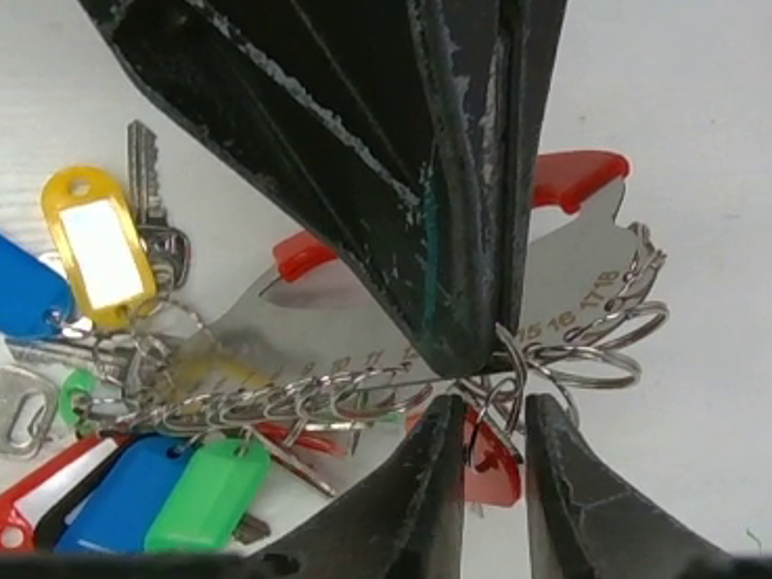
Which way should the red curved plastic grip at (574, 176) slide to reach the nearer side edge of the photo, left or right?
right
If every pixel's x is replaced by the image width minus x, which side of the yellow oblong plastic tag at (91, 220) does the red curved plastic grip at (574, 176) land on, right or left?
left
